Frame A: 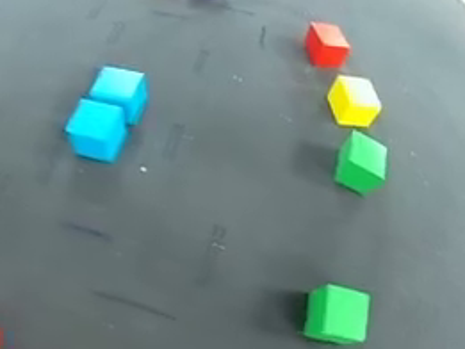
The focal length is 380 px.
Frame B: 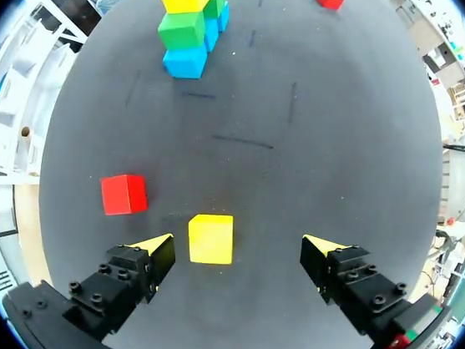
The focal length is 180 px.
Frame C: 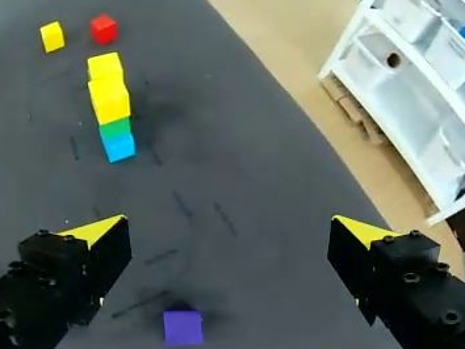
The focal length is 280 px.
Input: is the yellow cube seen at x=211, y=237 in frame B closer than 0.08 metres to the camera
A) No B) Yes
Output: A
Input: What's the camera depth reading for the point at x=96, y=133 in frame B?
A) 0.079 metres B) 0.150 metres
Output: B
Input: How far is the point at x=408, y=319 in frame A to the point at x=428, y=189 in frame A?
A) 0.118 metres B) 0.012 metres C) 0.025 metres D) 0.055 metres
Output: A
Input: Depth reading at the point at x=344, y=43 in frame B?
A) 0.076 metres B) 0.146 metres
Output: B
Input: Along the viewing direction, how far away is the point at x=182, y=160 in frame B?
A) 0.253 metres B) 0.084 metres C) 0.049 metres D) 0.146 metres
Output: D
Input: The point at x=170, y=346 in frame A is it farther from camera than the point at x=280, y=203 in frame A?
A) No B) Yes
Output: A
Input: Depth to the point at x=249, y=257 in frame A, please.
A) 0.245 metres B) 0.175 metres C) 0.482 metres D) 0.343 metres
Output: A
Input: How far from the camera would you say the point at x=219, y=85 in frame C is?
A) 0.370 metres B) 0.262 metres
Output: A
